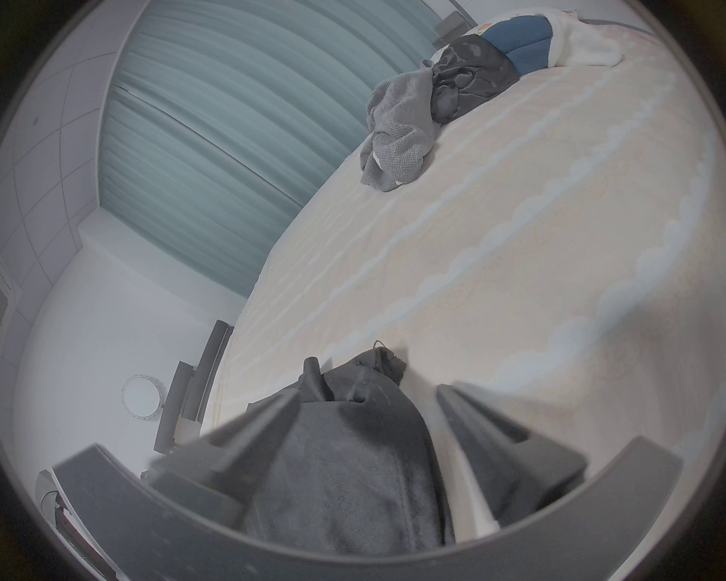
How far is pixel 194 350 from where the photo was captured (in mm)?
1799

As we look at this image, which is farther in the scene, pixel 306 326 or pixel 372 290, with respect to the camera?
pixel 306 326

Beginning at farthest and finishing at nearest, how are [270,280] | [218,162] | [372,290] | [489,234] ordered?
[218,162] > [270,280] > [372,290] > [489,234]

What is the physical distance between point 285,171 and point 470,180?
1.587 metres

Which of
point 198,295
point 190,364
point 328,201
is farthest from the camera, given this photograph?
point 198,295

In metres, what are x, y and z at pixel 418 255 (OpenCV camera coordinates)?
(0.047, -0.030, 0.161)

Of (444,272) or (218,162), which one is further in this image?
(218,162)

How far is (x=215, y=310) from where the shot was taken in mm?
2064

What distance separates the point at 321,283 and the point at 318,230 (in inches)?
9.81

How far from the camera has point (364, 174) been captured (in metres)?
0.301

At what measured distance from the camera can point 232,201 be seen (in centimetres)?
146.0

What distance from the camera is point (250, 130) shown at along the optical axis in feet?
3.434

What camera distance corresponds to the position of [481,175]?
144mm

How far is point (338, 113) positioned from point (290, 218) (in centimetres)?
93.5

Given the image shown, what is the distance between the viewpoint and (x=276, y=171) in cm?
130.9

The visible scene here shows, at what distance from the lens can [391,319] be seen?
14.9cm

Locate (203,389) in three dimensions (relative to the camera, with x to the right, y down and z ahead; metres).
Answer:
(-1.711, 1.053, 1.603)

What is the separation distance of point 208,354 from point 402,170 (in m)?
2.564

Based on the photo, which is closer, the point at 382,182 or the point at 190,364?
the point at 382,182

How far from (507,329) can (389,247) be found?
0.139 meters

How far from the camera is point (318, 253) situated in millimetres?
381

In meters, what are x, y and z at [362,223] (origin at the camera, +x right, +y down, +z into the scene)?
(0.000, -0.102, 0.287)

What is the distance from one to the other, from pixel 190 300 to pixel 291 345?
2526mm
